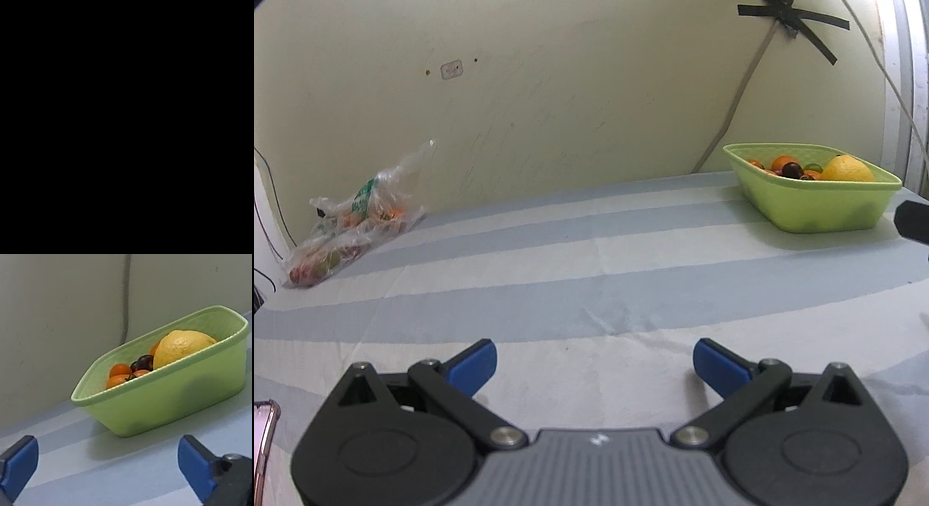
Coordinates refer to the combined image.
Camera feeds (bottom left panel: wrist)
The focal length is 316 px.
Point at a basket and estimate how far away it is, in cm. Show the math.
Pixel: (177, 400)
Edges: (84, 409), (247, 340)
Size in the image = √((247 - 84)² + (409 - 340)²) = 177 px
Actual size ≈ 15.1 cm
Distance from the camera = focal length × actual size / size in the image = 316 × 15.1 / 177 = 27.0 cm
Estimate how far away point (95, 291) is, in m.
0.480
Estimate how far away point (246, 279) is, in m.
0.465
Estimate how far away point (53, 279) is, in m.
0.475
